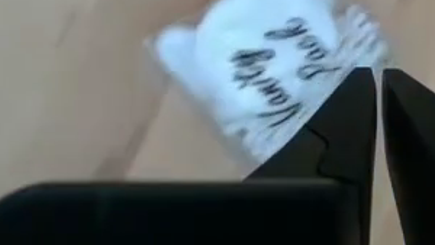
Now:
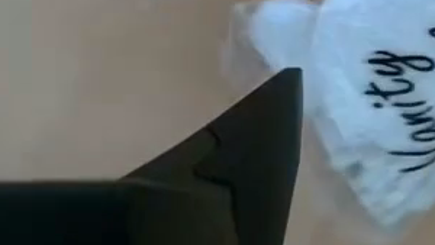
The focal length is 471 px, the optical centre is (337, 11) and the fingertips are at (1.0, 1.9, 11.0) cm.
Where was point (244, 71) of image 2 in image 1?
[157, 77]
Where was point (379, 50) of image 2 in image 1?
[237, 51]
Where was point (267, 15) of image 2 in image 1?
[166, 41]
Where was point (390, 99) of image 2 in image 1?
[250, 80]
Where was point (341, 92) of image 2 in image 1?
[218, 81]
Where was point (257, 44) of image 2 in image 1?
[162, 59]
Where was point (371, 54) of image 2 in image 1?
[233, 55]
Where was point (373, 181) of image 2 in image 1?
[254, 138]
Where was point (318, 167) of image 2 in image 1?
[216, 134]
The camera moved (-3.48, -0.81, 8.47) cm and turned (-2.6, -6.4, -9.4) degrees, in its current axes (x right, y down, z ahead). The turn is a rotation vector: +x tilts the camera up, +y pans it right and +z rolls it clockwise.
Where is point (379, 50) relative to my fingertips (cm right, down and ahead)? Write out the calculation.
Match in image 1: (237, 51)
Lens distortion: small
With the camera's turn undone = (237, 51) rotated by (2.6, 6.4, 9.4) degrees = (288, 17)
Shift in x = 288 - 379 = -91 px
Pixels from centre = 288 - 337 = -49 px
Depth = (focal length · move right - pixels from centre · move ahead) / shift = (471 · (-3.48) - (-49) · 8.47) / (-91) = (-1639.08 - (-415.03)) / (-91) = -1224.05 / (-91) = 13.5 cm
Right of the camera = (x - centre x) · depth / focal length = (379 - 337) · 13.5 / 471 = 1.2 cm
Down from the camera = (y - centre y) · depth / focal length = (50 - 11) · 13.5 / 471 = 1.1 cm
From the fingertips = (right, down, depth) - fingertips = (1.2, 1.1, 13.5) - (1.0, 1.9, 11.0) = (0.2, -0.8, 2.5) cm
Between the fingers? no
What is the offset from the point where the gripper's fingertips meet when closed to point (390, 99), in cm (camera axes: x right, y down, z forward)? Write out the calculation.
Match in image 1: (250, 80)
Lens distortion: small
With the camera's turn undone = (250, 80) rotated by (2.6, 6.4, 9.4) degrees = (295, 47)
Shift in x = 295 - 390 = -95 px
Pixels from centre = 295 - 337 = -42 px
Depth = (focal length · move right - pixels from centre · move ahead) / shift = (471 · (-3.48) - (-42) · 8.47) / (-95) = (-1639.08 - (-355.74)) / (-95) = -1283.34 / (-95) = 13.5 cm
Right of the camera = (x - centre x) · depth / focal length = (390 - 337) · 13.5 / 471 = 1.5 cm
Down from the camera = (y - centre y) · depth / focal length = (99 - 11) · 13.5 / 471 = 2.5 cm
From the fingertips = (right, down, depth) - fingertips = (1.5, 2.5, 13.5) - (1.0, 1.9, 11.0) = (0.5, 0.6, 2.5) cm
Between the fingers? no
